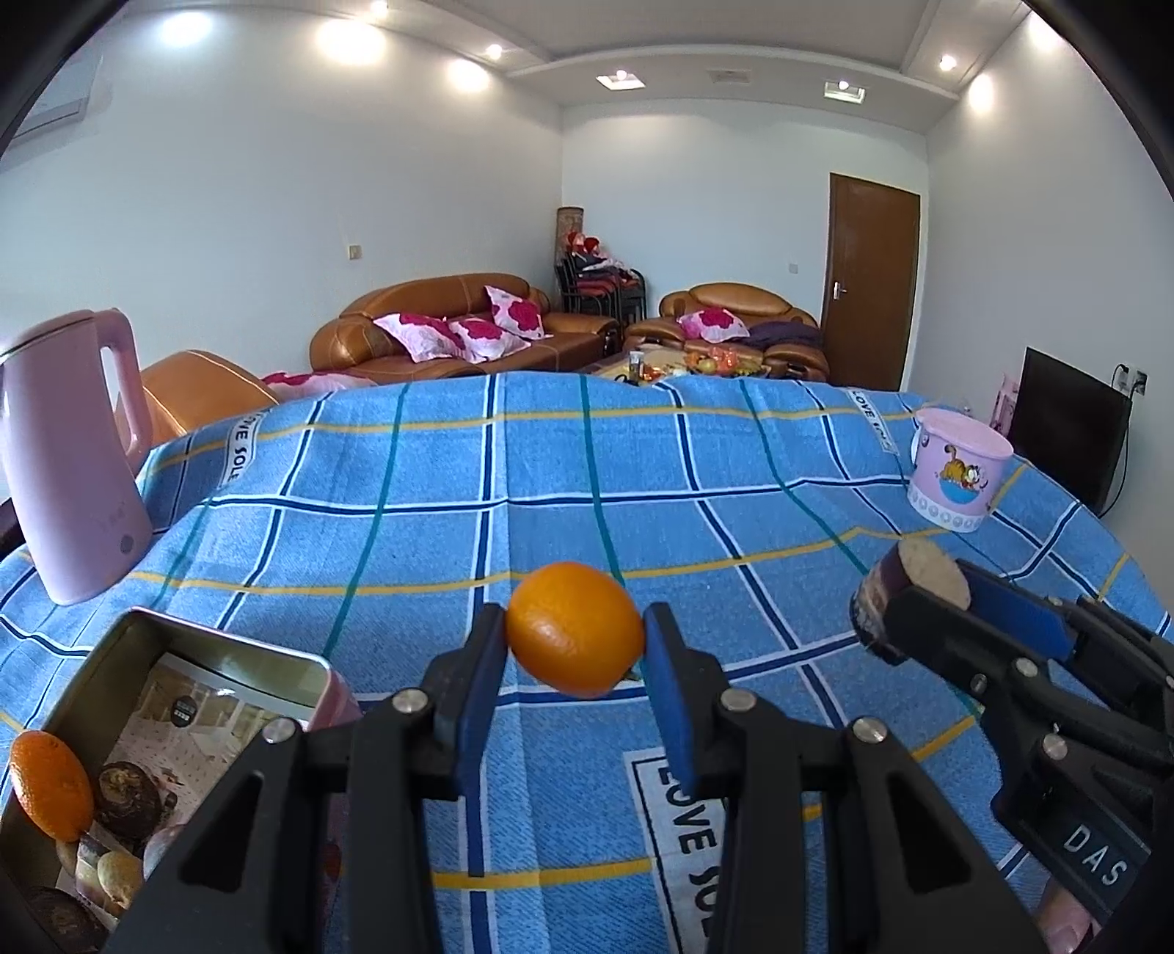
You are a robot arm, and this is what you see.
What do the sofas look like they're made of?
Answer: They look like they are made of shiny leather or a leather-like material.
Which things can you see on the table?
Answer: There is a kettle, an open tin with some produce in it, and a small bucket with a cartoon cat on it.
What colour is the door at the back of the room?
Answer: Brown
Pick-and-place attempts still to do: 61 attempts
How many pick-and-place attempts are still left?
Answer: There are 61 attempts still left to do.
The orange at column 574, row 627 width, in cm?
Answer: 4 centimetres
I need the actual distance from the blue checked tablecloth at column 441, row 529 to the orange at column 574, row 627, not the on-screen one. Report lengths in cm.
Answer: 20 centimetres
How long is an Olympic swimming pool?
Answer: 50 metres
